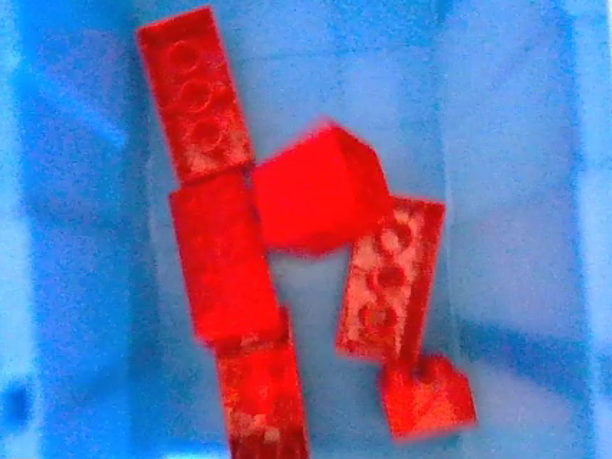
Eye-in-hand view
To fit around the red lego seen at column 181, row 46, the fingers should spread 1.3 inches.
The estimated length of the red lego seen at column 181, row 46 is 2.6 inches.
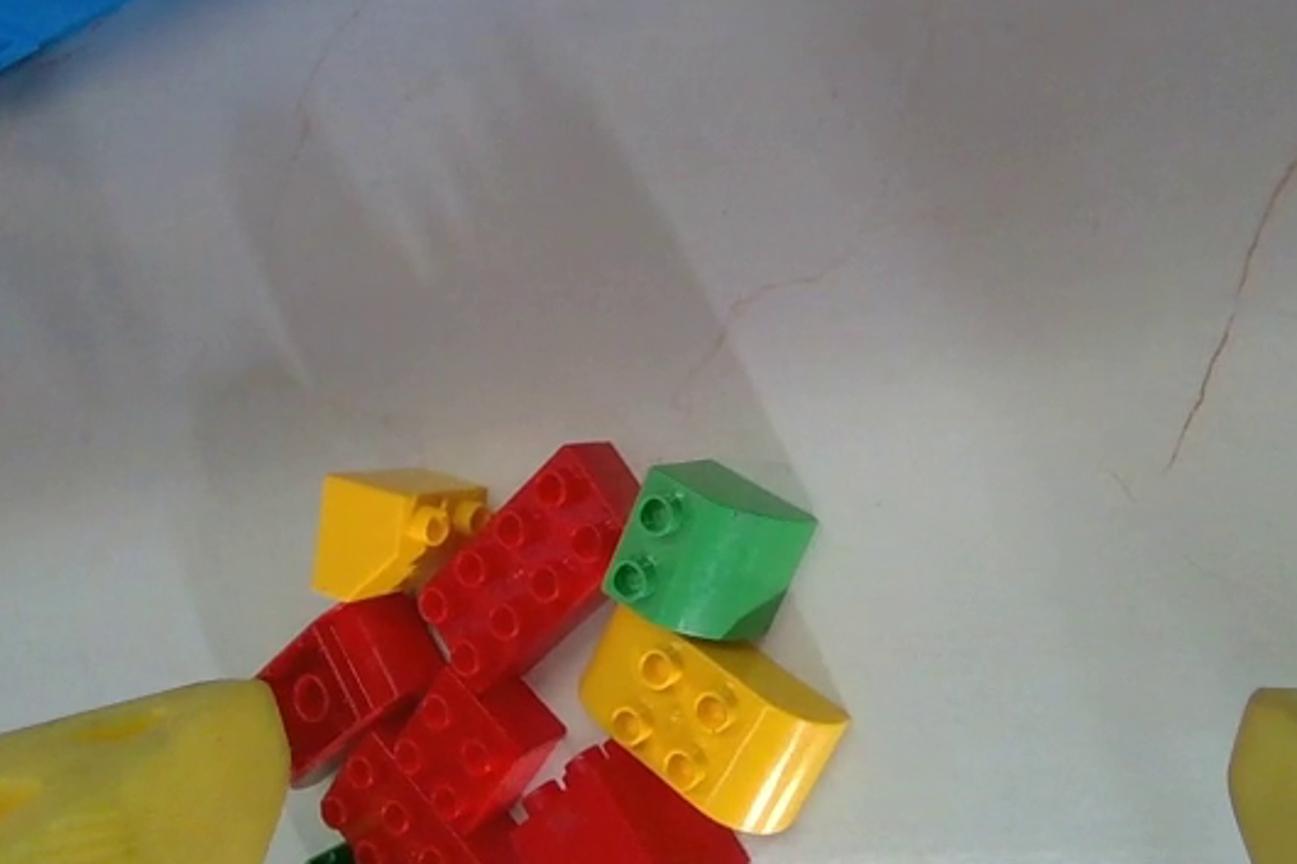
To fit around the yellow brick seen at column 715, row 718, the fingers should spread 1.3 inches.
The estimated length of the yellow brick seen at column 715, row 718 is 2.3 inches.
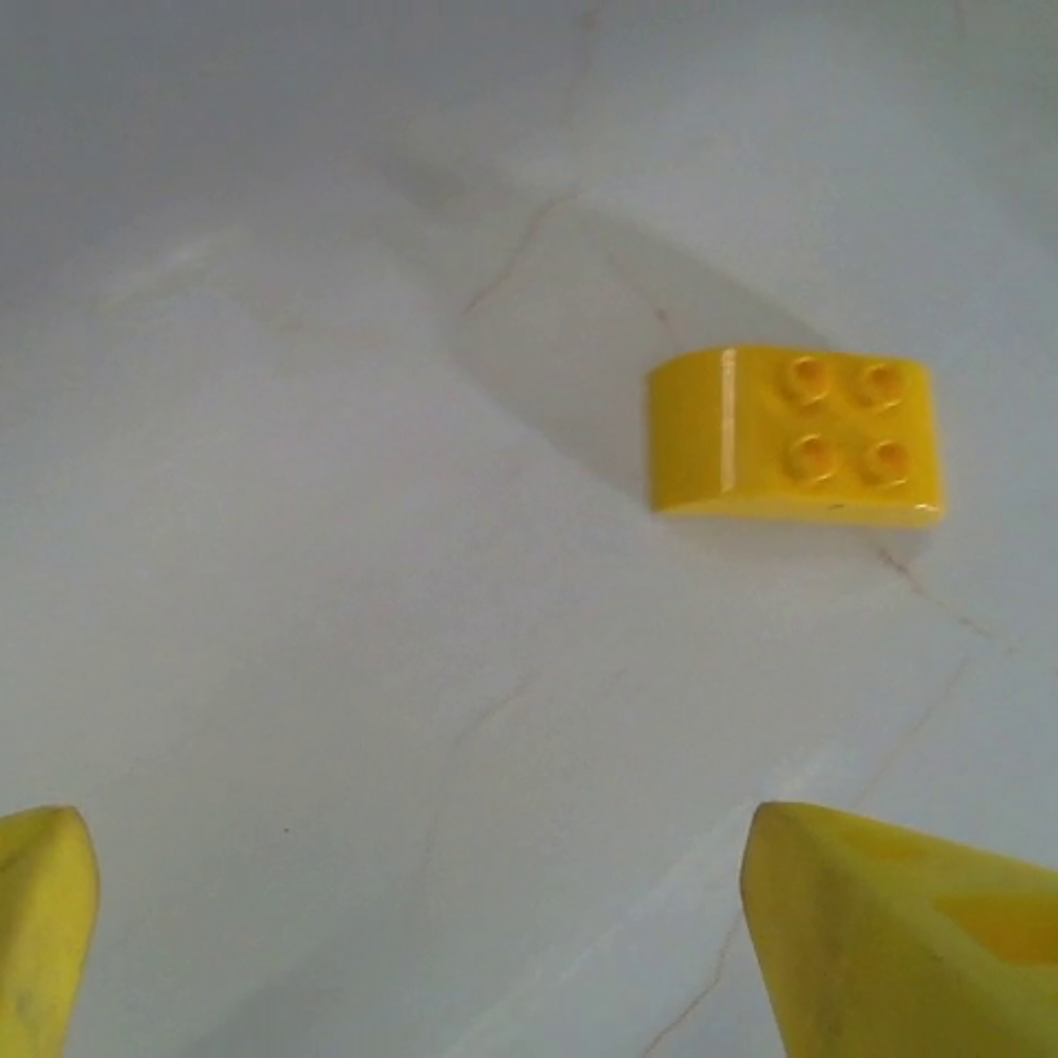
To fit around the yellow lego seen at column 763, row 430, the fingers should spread 1.3 inches.
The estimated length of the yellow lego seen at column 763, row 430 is 2.2 inches.
